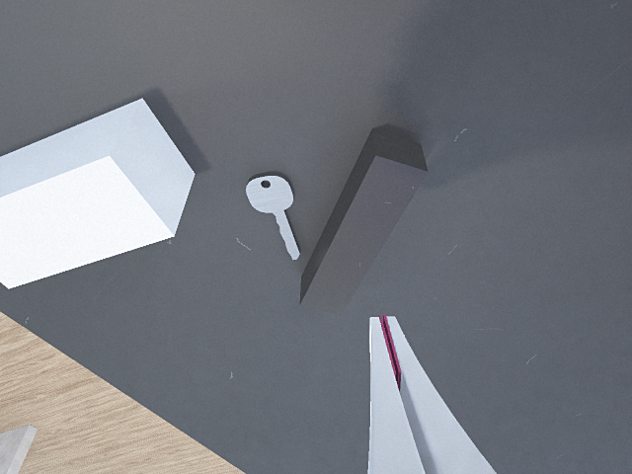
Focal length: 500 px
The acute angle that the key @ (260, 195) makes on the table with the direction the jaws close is 77°.
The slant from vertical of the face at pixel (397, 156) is 1°.
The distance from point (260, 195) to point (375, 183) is 5.1 centimetres.
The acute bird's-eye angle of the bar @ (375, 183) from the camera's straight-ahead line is 18°.
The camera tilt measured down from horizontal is 48°.
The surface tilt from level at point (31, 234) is 0°.
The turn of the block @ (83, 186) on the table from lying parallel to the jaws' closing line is 22°.
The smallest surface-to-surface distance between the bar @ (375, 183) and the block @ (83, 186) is 5.9 centimetres.
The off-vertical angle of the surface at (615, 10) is 90°.
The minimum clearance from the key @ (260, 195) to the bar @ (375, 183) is 0.6 centimetres.
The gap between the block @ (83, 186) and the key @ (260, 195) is 2.1 centimetres.
